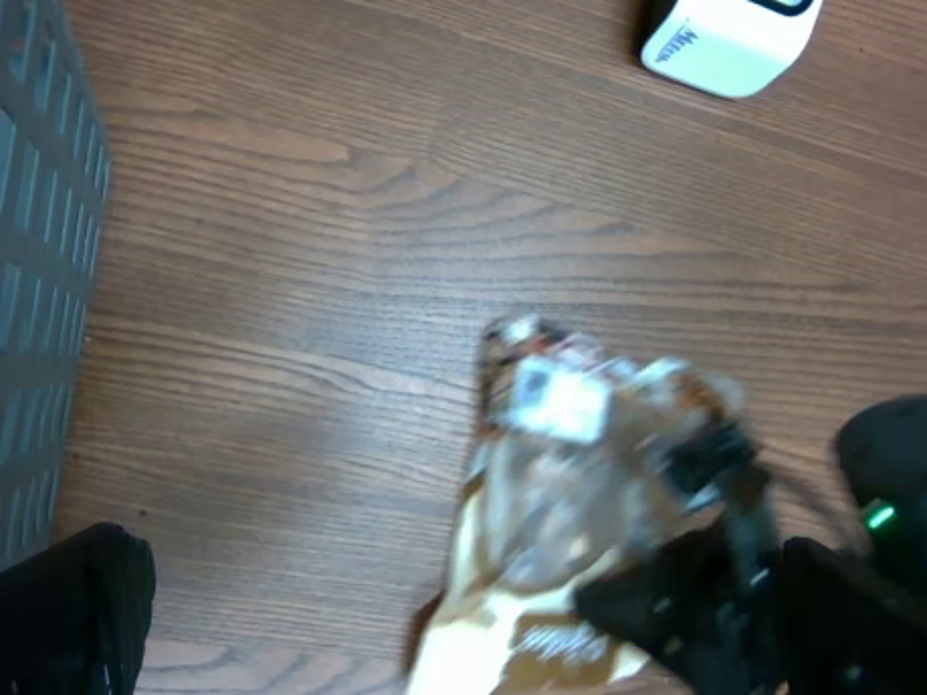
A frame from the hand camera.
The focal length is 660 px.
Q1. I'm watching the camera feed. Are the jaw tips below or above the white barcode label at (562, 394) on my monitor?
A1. Below.

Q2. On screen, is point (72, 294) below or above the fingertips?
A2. Above.

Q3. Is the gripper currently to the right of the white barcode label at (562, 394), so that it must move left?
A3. Nope.

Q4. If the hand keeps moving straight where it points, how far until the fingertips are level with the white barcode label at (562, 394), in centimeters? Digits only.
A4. 27

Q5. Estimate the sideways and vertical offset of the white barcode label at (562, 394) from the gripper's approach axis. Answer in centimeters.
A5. 6 right / 14 down

